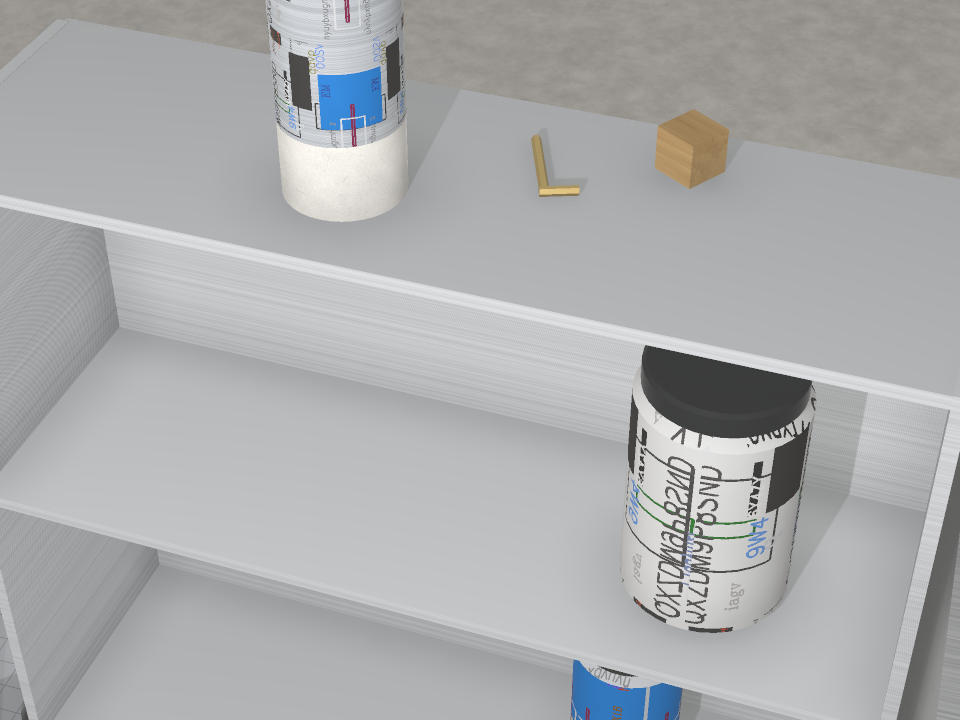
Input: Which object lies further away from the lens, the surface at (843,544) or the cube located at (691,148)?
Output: surface at (843,544)
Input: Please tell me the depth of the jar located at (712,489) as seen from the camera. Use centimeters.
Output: 81.9
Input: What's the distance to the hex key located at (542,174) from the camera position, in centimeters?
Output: 82.6
